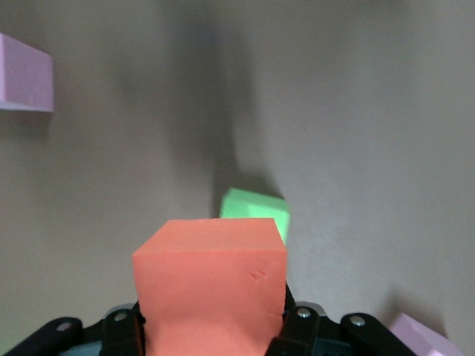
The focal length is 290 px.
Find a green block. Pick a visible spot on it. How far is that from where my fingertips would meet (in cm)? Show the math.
Where the fingertips would meet: at (220, 283), depth ≈ 16.4 cm
Green block: at (256, 211), depth ≈ 25.3 cm
Forward = object depth - fingertip depth = 25.3 - 16.4 = 8.9 cm
Right of the fingertips ≈ 2.6 cm
Down from the fingertips ≈ -3.2 cm
Total distance = √(forward² + right² + down²) = √(8.9² + 2.6² + (-3.2)²) = 9.8 cm
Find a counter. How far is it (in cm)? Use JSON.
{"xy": [371, 133], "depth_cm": 29.5}
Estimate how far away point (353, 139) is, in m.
0.30
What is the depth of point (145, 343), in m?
0.12
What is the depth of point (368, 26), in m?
0.28
